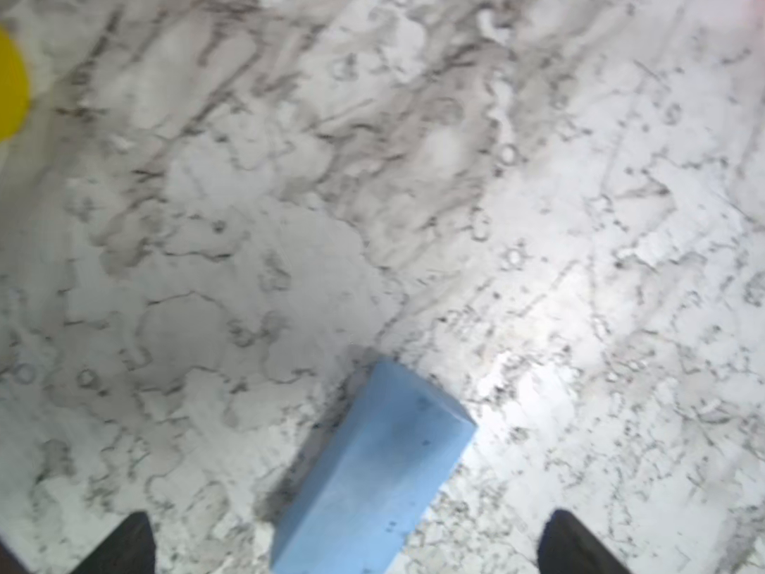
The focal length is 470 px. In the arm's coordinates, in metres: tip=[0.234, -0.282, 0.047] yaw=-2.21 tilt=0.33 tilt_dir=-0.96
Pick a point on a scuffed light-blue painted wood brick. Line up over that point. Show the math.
Scuffed light-blue painted wood brick: pixel (368, 486)
Spot straight below the gripper: (327, 456)
Offset right in the image ~ 0.010 m
Offset up in the image ~ -0.007 m
Image right, in the arm's axes = (cos(yaw), sin(yaw)) = (cos(-2.21), sin(-2.21)) = (-0.597, -0.803)
Image up, in the arm's axes = (-sin(yaw), cos(yaw)) = (0.803, -0.597)
Move = offset right * image right + offset up * image up = 0.010 * (-0.597, -0.803) + (-0.007) * (0.803, -0.597) = (-0.012, -0.004) m
Target = tip + move = (0.234, -0.282) + (-0.012, -0.004) = (0.222, -0.286) m
Distance to move = sqrt((-0.012)**2 + (-0.004)**2) = 0.013 m
Lined up to begin with (within 0.02 m)? 0.013 < 0.02, so yes
